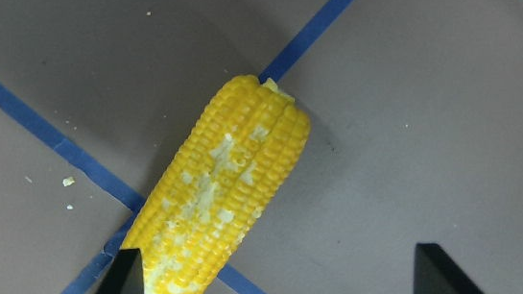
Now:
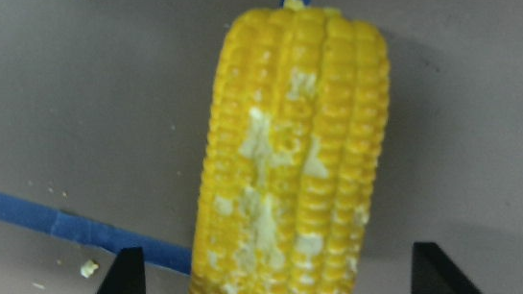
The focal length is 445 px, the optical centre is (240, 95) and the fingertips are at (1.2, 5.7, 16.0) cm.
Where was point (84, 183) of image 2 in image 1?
[91, 126]
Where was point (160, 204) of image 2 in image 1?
[134, 158]
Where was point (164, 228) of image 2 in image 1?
[129, 174]
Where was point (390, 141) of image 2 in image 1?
[289, 180]
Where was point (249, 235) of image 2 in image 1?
[195, 199]
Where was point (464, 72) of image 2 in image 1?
[347, 157]
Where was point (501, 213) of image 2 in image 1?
[332, 246]
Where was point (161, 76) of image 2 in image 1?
[172, 82]
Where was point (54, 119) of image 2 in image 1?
[91, 79]
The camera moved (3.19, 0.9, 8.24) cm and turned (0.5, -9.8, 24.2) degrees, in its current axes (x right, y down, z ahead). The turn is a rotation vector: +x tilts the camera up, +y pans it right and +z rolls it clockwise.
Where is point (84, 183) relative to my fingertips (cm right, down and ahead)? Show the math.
In image 1: (91, 126)
Lens distortion: small
Without the rotation = (91, 126) rotated by (-0.5, 9.8, -24.2) degrees = (195, 169)
Parallax in x = 195 - 84 = 111 px
Pixels from centre = 195 - 240 = -45 px
Depth = (focal length × move right - pixels from centre × move ahead) / parallax = (445 × 3.19 - (-45) × 8.24) / 111 = (1419.55 - (-370.8)) / 111 = 1790.35 / 111 = 16.1 cm
Right of the camera = (x - centre x) × depth / focal length = (84 - 240) × 16.1 / 445 = -5.6 cm
Down from the camera = (y - centre y) × depth / focal length = (183 - 95) × 16.1 / 445 = 3.2 cm
Offset = (right, down, depth) - fingertips = (-5.6, 3.2, 16.1) - (1.2, 5.7, 16.0) = (-6.8, -2.5, 0.1) cm
Between the fingers? no
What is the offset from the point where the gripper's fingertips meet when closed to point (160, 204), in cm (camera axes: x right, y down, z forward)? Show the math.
In image 1: (134, 158)
Lens distortion: small
Without the rotation = (134, 158) rotated by (-0.5, 9.8, -24.2) degrees = (245, 182)
Parallax in x = 245 - 160 = 85 px
Pixels from centre = 245 - 240 = 5 px
Depth = (focal length × move right - pixels from centre × move ahead) / parallax = (445 × 3.19 - 5 × 8.24) / 85 = (1419.55 - 41.2) / 85 = 1378.35 / 85 = 16.2 cm
Right of the camera = (x - centre x) × depth / focal length = (160 - 240) × 16.2 / 445 = -2.9 cm
Down from the camera = (y - centre y) × depth / focal length = (204 - 95) × 16.2 / 445 = 4.0 cm
Offset = (right, down, depth) - fingertips = (-2.9, 4.0, 16.2) - (1.2, 5.7, 16.0) = (-4.1, -1.7, 0.2) cm
Between the fingers? no
